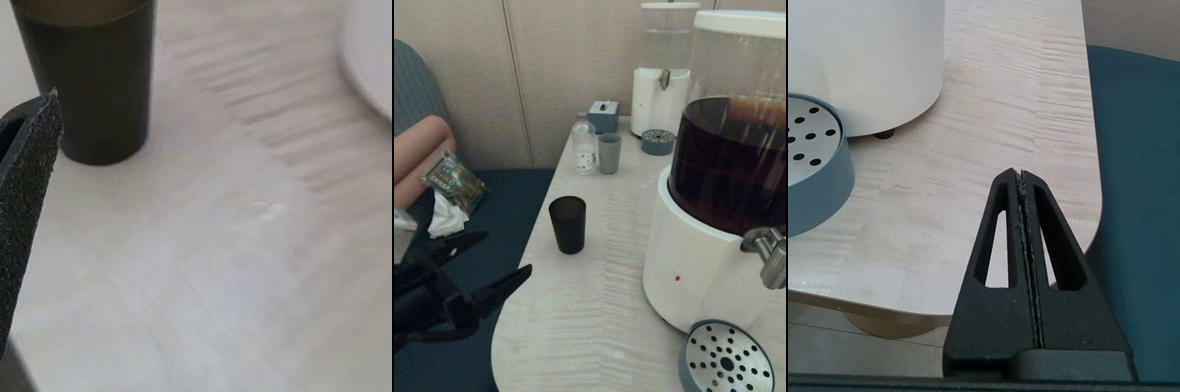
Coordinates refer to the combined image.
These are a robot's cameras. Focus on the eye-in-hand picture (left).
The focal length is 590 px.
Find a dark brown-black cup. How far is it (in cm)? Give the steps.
Location: (85, 47)
Edge pixels: (33, 73), (153, 34)
Apparent span = √((153 - 33)² + (73 - 34)²) = 126 px
Physical span ≈ 6.9 cm
Distance from the camera = focal length · physical span / apparent span = 590 · 6.9 / 126 = 32.3 cm
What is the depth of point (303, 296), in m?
0.315
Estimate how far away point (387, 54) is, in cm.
37.2
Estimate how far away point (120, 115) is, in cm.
34.3
